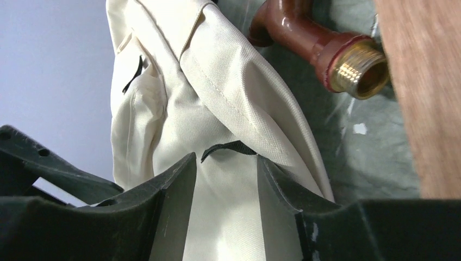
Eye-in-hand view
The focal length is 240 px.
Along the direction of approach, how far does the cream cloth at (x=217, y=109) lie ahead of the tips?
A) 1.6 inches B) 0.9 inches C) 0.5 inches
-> B
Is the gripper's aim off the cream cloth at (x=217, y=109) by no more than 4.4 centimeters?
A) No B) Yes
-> B
